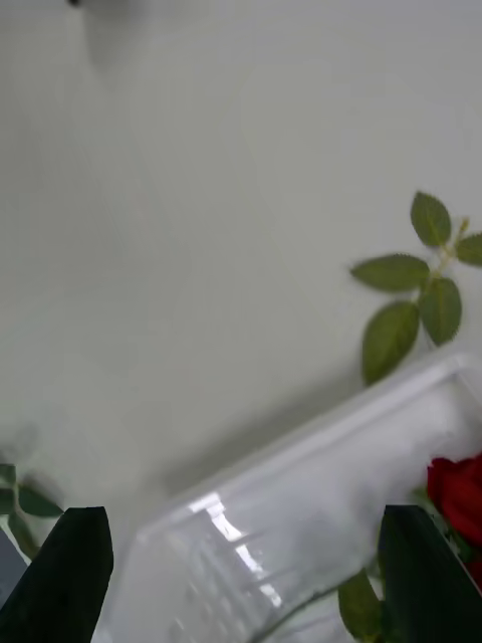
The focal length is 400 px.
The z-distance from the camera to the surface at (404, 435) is 0.339 meters.
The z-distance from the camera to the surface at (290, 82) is 0.316 meters.
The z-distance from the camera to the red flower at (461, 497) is 0.295 meters.
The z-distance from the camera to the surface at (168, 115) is 0.335 meters.
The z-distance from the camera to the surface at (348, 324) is 0.341 meters.
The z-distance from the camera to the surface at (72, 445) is 0.406 meters.
